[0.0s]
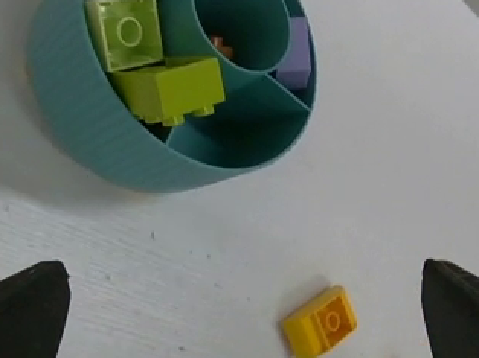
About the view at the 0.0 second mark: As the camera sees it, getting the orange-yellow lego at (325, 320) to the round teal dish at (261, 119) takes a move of 1.8 inches to the left, 5.3 inches up and 2.8 inches back.
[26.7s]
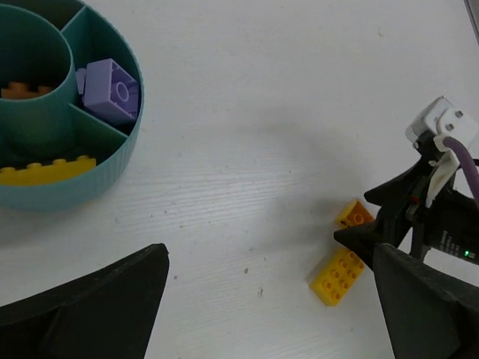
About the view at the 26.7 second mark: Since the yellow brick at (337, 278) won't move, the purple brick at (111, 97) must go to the right in the image to meet it.
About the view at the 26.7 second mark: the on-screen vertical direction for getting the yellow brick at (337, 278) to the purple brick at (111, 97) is up
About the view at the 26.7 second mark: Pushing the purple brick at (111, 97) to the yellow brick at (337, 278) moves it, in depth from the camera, farther
